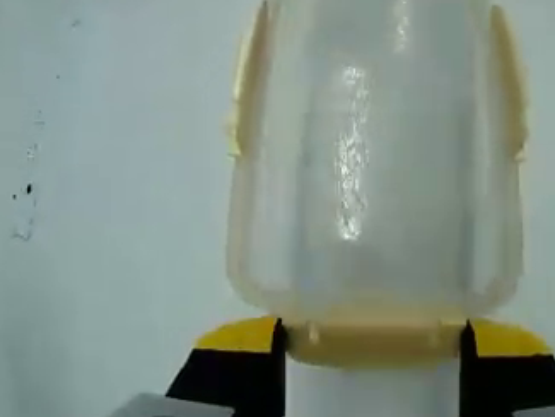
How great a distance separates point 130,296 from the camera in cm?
27.2

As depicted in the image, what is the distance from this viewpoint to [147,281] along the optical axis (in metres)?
0.269

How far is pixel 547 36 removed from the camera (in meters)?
0.201

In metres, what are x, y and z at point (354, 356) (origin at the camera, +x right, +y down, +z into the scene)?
(0.024, 0.053, 0.118)

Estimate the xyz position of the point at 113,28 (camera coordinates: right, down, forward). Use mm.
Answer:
(-202, -189, 348)

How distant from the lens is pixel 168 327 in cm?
25.7

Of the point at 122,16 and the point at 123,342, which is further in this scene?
the point at 122,16

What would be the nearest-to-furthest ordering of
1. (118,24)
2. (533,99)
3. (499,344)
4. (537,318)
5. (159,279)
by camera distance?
(499,344) → (537,318) → (533,99) → (159,279) → (118,24)

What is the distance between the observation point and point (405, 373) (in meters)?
0.200

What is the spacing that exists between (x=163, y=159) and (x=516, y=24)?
0.306m

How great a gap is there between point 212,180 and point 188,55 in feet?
0.399

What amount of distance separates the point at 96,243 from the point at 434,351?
282mm

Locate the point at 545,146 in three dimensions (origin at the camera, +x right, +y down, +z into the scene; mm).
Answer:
(179, -38, 192)

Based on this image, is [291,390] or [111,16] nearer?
[291,390]

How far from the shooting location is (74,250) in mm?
302

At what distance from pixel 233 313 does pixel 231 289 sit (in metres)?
0.017

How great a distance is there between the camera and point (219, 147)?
268 millimetres

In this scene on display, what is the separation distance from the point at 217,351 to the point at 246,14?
283 mm

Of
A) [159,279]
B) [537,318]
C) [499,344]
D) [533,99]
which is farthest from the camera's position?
[159,279]

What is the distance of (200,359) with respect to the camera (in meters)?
0.090

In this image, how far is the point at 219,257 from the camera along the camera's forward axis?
25.2cm

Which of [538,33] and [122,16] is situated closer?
[538,33]

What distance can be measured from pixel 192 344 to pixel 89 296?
0.114 m
